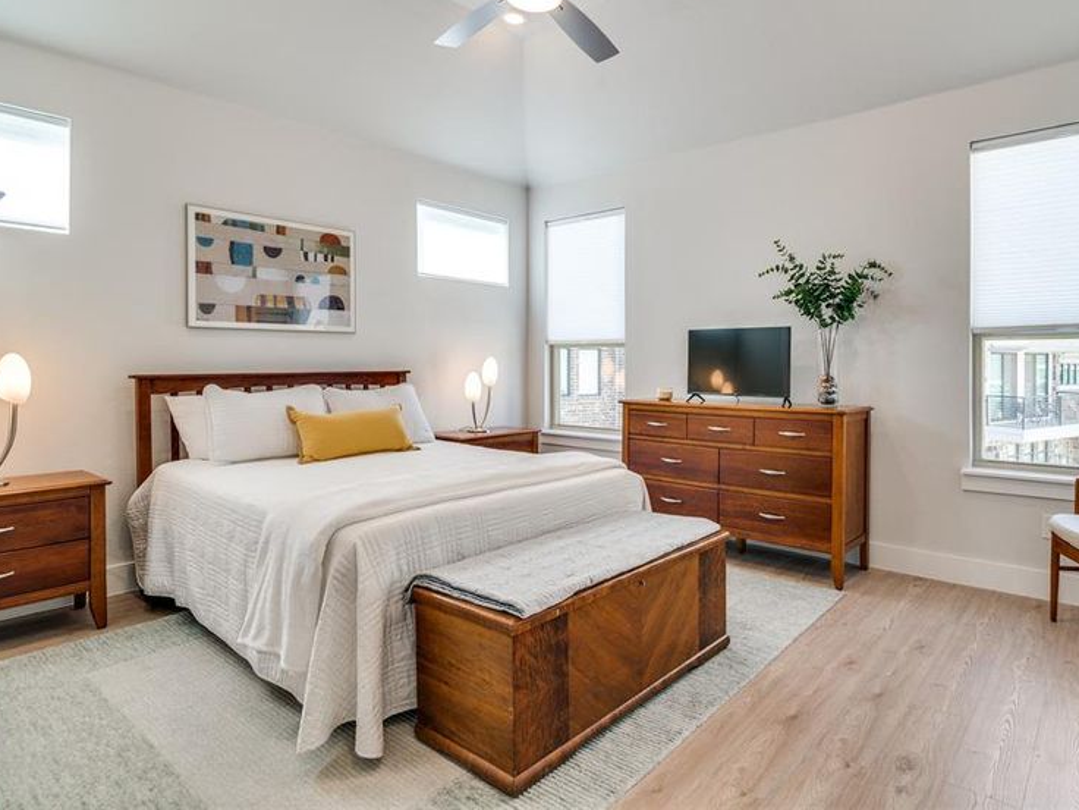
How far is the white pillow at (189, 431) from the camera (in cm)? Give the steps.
Opposite edges: (183, 394), (194, 459)
Real size: about 34.6 cm
Size in pixels = sqrt((194 - 183)^2 + (459 - 394)^2) = 66 px
Focal length: about 660 px
Depth = focal length * real size / size in pixels = 660 * 34.6 / 66 = 346.0 cm
